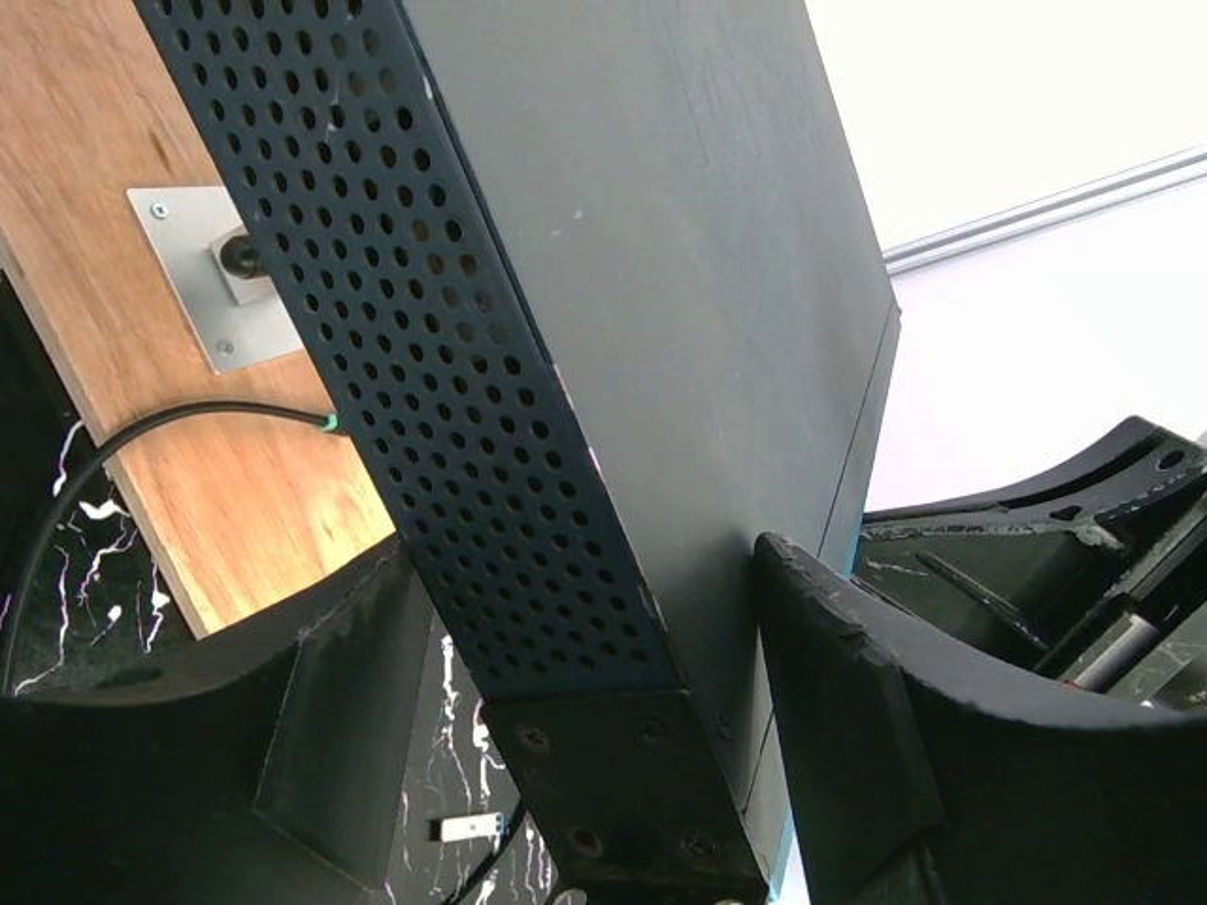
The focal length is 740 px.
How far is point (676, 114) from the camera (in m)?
0.169
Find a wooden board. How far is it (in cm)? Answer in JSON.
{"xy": [249, 508], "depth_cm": 39.0}
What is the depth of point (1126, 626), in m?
0.226
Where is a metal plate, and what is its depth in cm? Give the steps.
Pixel: (181, 221)
Edges: (174, 189), (260, 361)
Apparent size = √((260 − 174)² + (361 − 189)²) = 192 px
True size ≈ 9.9 cm
Distance = focal length × true size / apparent size = 740 × 9.9 / 192 = 38.2 cm
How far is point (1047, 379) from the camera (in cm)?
84.5
